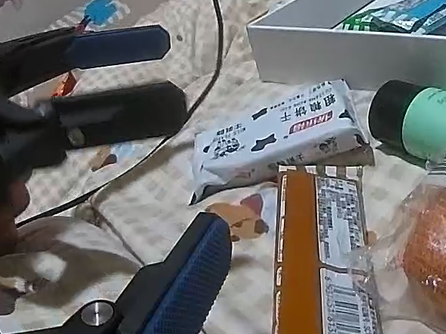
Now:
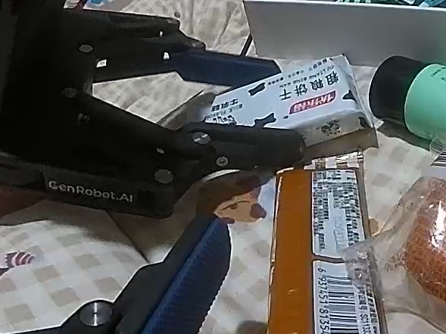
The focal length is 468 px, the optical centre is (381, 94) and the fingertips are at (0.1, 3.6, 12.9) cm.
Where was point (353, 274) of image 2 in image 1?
[356, 285]
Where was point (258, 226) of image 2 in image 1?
[261, 241]
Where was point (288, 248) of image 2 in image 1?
[294, 256]
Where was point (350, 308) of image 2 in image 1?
[355, 319]
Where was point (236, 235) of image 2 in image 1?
[241, 251]
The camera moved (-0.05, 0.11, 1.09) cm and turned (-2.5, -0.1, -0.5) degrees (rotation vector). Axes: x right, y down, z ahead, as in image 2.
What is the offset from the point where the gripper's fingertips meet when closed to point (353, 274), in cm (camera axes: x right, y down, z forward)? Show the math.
In image 1: (356, 285)
Lens distortion: too large to triangulate
Depth ≈ 13.6 cm
Right of the camera ≈ -0.9 cm
Down from the camera ≈ 5.5 cm
From the fingertips = (right, down, depth) − fingertips = (-0.9, 5.5, 13.6) − (0.1, 3.6, 12.9) = (-1.0, 1.9, 0.7) cm
Is that point where the fingertips would close? no
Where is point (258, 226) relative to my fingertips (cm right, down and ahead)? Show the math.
In image 1: (261, 241)
Lens distortion: too large to triangulate
Depth ≈ 17.1 cm
Right of the camera ≈ -4.7 cm
Down from the camera ≈ 5.1 cm
From the fingertips = (right, down, depth) − fingertips = (-4.7, 5.1, 17.1) − (0.1, 3.6, 12.9) = (-4.8, 1.5, 4.2) cm
Is that point where the fingertips would close? no
